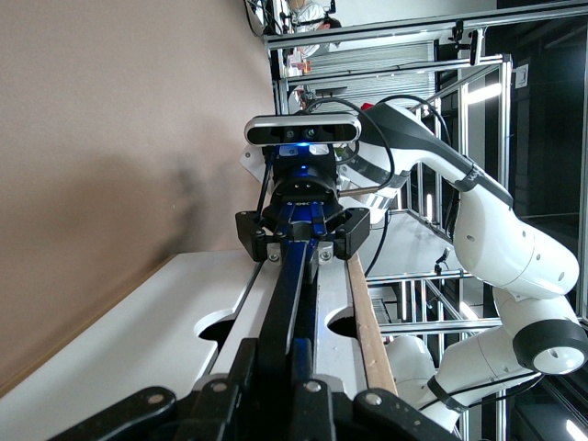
**Question:** Farther one, the handle located at (292, 294) or the spot at (310, 181)? Reply in plain English.
**Answer:** My answer is the spot at (310, 181).

**Question:** Range to the spot at (63, 179)? Reply in plain English.
**Answer:** Approximately 25.2cm.

**Question:** What distance is the spot at (288, 270) from the camera at? Reply in plain English.
**Answer:** Estimated at 21.0cm.

**Question:** Where along the depth axis is the spot at (452, 324), counting from the camera? Reply in plain English.
**Answer:** 139.5cm, roughly.

**Question:** how far apart the spot at (62, 356) and the handle located at (292, 294)
Reply in plain English.
**Answer:** It comes to 15.6cm.

**Question:** At what distance from the camera does the spot at (285, 138) appear? Reply in plain English.
**Answer:** Close to 31.2cm.

